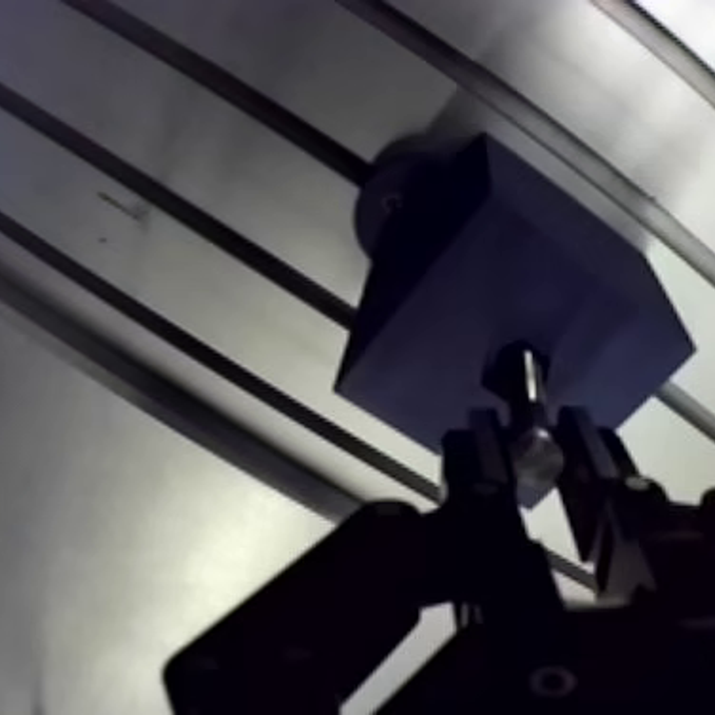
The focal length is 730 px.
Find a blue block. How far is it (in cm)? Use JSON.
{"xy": [502, 269], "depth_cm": 18.6}
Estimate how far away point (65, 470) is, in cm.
31.4
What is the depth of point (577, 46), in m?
0.217
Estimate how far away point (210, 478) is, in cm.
30.8
